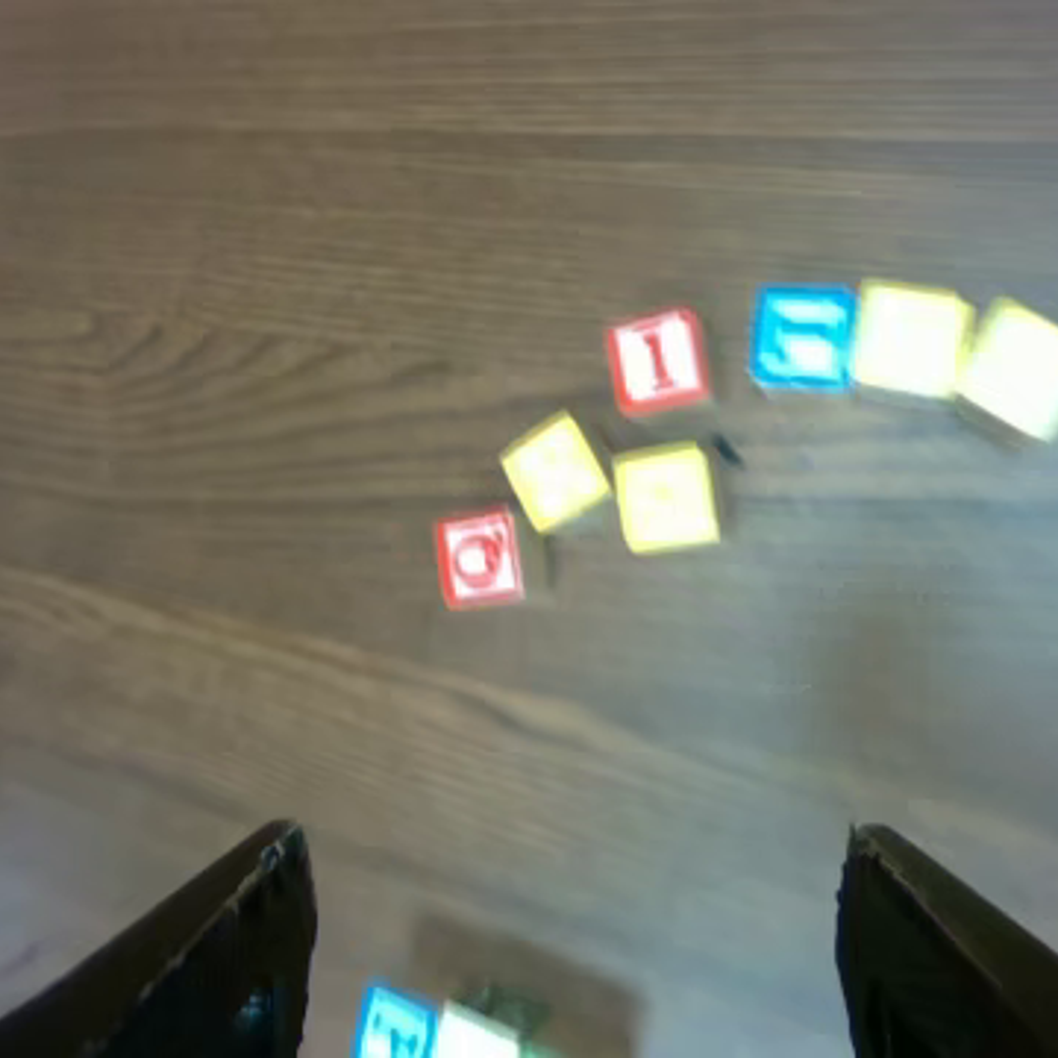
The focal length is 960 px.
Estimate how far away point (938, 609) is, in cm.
30.1
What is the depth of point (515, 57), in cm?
36.2
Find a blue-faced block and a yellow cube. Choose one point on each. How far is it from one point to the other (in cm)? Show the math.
Blue-faced block: at (797, 354), depth: about 29.3 cm
Yellow cube: at (556, 474), depth: about 31.6 cm
Gap in the image plane: about 8.2 cm
Depth gap = 31.6 - 29.3 = 2.3 cm
Straight-line distance = sqrt(gap in the image plane^2 + depth gap^2) = sqrt(8.2^2 + 2.3^2) = 8.5 cm
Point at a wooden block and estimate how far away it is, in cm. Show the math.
Location: (1033, 368)
Edge pixels: (999, 421), (1055, 324)
Apparent size = sqrt((1055 - 999)^2 + (421 - 324)^2) = 112 px
Real size: about 3.1 cm
Depth = focal length * real size / apparent size = 960 * 3.1 / 112 = 26.6 cm
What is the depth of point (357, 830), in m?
0.366
